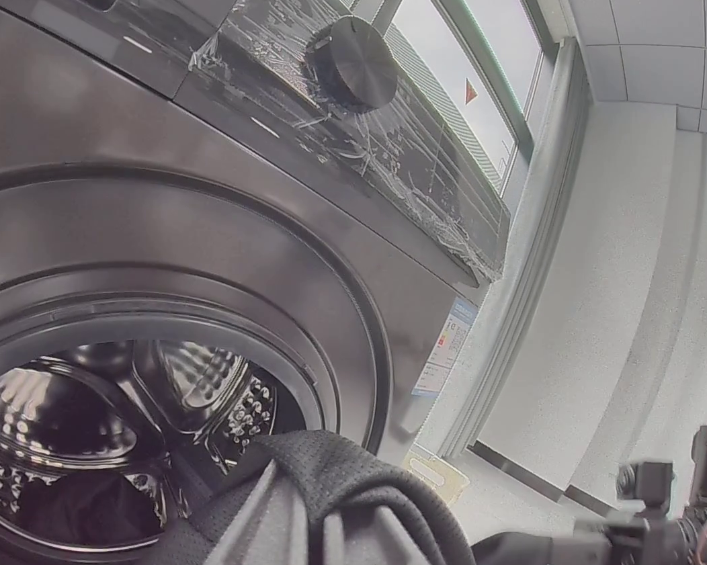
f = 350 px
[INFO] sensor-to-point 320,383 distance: 0.27 metres
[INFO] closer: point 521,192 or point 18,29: point 18,29
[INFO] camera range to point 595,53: 1.80 metres
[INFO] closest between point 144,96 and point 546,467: point 144,96
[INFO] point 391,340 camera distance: 0.30 metres
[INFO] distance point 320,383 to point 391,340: 0.07 metres
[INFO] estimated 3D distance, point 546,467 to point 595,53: 2.67 metres
